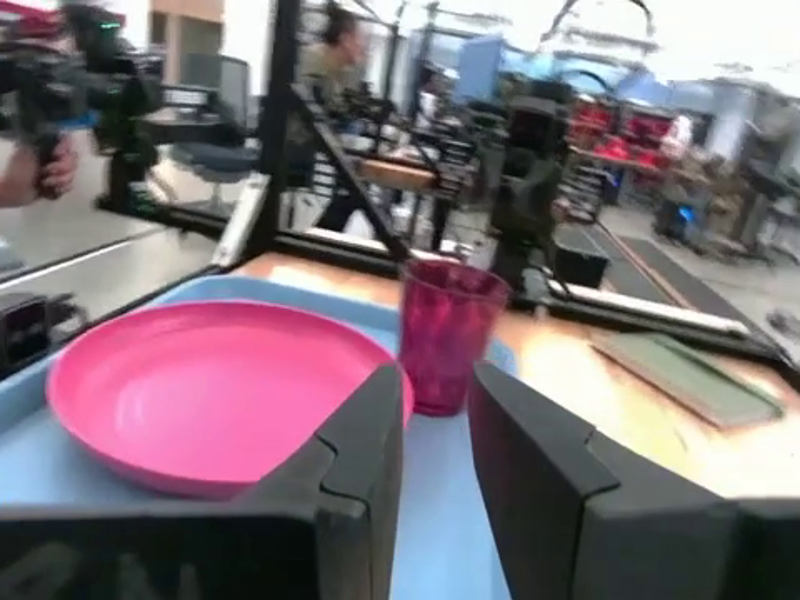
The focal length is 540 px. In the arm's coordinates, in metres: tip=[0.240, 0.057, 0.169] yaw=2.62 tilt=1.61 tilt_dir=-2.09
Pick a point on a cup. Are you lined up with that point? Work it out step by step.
Cup: pixel (449, 334)
Spot straight below the gripper: below the image
Offset right in the image ≈ 0.054 m
Offset up in the image ≈ 0.301 m
Image right, in the arm's axes = (cos(yaw), sin(yaw)) = (cos(2.62), sin(2.62)) = (-0.867, 0.498)
Image up, in the arm's axes = (-sin(yaw), cos(yaw)) = (-0.498, -0.867)
Move = offset right × image right + offset up × image up = 0.054 × (-0.867, 0.498) + 0.301 × (-0.498, -0.867) = (-0.197, -0.234) m
Target = tip + move = (0.240, 0.057) + (-0.197, -0.234) = (0.043, -0.177) m
Distance to move = √((-0.197)² + (-0.234)²) = 0.306 m
Lined up (within 0.02 m)? 0.306 ≥ 0.02, so no
